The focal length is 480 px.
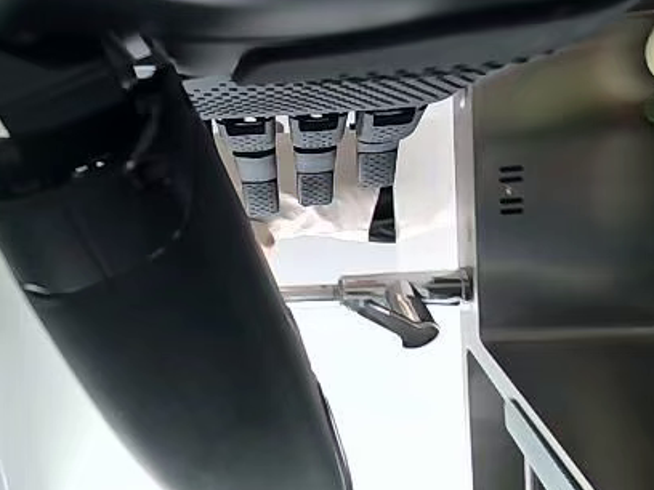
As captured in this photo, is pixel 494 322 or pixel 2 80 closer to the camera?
pixel 2 80

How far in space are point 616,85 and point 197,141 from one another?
1.449 feet

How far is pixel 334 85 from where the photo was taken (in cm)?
8.4

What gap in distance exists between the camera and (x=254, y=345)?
0.222ft

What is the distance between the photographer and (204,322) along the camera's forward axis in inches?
2.48

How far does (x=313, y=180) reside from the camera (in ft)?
0.582

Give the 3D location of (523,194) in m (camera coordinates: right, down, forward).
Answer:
(0.163, -0.043, 0.440)

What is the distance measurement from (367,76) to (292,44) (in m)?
0.017

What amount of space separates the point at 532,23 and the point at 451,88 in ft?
0.092

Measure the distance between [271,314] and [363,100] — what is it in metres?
0.048

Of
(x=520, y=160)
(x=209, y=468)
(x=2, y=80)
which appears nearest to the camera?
(x=2, y=80)

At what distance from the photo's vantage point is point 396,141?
159 mm

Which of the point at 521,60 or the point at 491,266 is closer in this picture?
the point at 521,60

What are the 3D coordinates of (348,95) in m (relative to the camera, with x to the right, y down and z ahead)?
(0.004, -0.028, 0.091)

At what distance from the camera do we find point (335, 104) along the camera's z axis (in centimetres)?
10.0

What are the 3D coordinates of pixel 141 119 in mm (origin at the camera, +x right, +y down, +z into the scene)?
(-21, -15, 53)

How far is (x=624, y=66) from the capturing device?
16.13 inches

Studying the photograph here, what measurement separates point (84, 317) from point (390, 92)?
0.210 ft

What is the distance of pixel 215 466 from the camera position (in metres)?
0.075

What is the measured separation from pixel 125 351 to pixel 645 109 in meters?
0.461

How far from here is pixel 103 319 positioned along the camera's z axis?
0.059m

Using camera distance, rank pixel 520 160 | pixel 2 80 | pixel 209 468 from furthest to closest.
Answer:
pixel 520 160, pixel 209 468, pixel 2 80

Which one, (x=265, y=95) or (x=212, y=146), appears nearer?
(x=212, y=146)
